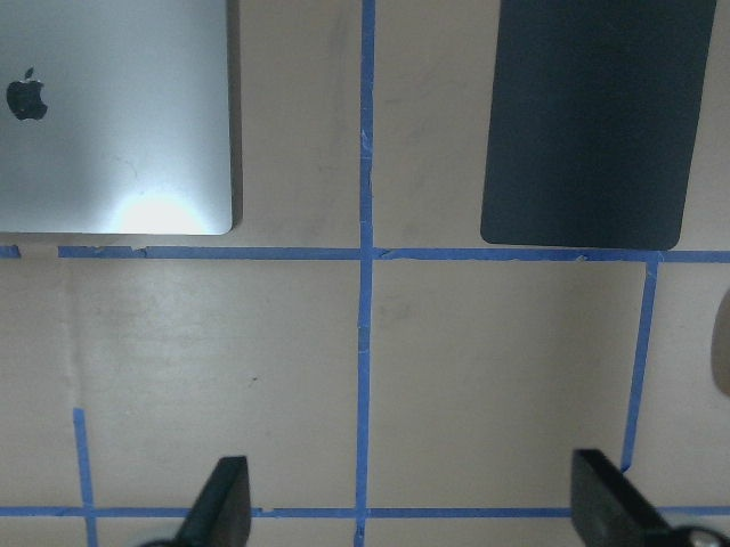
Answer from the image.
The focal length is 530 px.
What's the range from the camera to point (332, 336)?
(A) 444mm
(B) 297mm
(A) 444mm
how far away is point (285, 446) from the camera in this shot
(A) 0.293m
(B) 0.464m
(B) 0.464m
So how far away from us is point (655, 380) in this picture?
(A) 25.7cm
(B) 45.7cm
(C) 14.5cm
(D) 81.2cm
(B) 45.7cm
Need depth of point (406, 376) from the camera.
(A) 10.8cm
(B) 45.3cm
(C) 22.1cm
(B) 45.3cm
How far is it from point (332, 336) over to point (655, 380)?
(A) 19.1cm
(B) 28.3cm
(B) 28.3cm
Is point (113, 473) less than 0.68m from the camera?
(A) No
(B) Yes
(B) Yes
